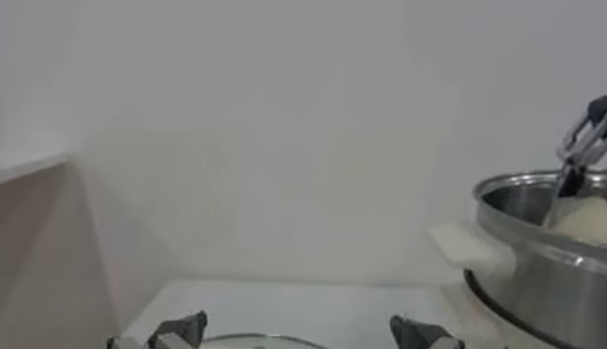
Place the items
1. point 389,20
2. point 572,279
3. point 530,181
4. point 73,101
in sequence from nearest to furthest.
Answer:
point 572,279
point 530,181
point 389,20
point 73,101

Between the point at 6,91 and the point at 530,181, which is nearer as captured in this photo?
the point at 530,181

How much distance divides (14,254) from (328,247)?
0.534m

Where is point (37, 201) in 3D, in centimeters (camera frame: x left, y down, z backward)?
(43.8, 4.4, -74.8)

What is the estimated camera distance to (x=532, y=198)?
1.497 ft

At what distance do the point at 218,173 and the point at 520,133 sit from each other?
43.2cm

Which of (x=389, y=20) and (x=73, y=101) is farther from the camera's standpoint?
(x=73, y=101)

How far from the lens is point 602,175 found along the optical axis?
47.1 cm

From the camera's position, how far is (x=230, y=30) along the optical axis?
678mm

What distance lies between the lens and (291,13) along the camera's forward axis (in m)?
0.667

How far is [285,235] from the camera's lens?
2.356 feet

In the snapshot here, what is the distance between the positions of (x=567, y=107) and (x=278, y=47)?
0.400 metres

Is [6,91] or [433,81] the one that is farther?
[6,91]

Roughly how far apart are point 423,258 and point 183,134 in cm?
40.6

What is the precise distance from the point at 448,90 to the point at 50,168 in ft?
2.024

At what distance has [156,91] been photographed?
702 millimetres

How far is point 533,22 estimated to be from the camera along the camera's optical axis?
641 mm

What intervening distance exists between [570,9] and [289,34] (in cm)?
36.4

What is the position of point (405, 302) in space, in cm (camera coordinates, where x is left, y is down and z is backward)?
(-14.4, 18.2, -66.1)

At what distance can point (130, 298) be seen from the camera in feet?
2.493

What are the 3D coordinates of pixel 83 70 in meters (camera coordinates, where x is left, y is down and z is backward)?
(0.334, -0.156, -0.708)

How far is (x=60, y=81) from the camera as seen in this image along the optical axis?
0.713 meters

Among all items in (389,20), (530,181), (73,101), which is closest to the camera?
(530,181)
